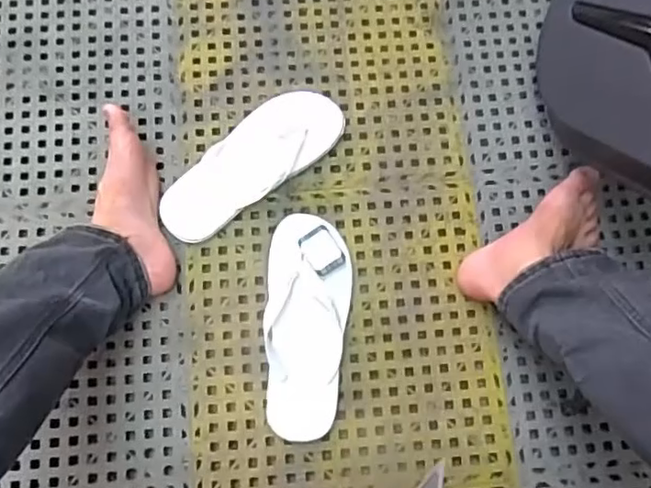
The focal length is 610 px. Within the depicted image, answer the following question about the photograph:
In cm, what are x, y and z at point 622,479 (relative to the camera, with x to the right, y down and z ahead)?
(36.7, 29.2, 75.5)

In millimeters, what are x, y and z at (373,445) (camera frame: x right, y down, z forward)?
(59, 248, 749)

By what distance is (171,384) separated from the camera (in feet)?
2.518

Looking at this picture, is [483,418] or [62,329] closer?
[62,329]

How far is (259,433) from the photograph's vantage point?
0.755 meters

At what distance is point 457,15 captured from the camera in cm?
91.0

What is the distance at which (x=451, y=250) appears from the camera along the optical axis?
2.698 ft

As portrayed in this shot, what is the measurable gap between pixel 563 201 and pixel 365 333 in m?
0.304

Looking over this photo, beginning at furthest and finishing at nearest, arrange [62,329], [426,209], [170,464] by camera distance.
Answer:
[426,209], [170,464], [62,329]

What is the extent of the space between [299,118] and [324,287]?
0.238 metres

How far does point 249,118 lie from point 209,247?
0.187 meters

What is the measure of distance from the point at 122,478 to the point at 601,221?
714mm

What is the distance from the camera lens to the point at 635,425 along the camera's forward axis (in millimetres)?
517

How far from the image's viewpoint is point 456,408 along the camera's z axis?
77.1 cm

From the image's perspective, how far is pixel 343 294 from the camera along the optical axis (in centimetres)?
77.5

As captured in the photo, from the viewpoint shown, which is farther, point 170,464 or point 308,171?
point 308,171

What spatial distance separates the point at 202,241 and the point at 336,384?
25.7 cm

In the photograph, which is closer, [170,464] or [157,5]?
[170,464]

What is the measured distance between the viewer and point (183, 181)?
0.817 m

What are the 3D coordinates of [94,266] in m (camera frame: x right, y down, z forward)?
(-0.259, 0.025, 0.683)

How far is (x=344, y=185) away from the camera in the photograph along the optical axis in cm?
84.4

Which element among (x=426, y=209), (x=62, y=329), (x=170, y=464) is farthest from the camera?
(x=426, y=209)

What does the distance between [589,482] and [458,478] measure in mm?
162
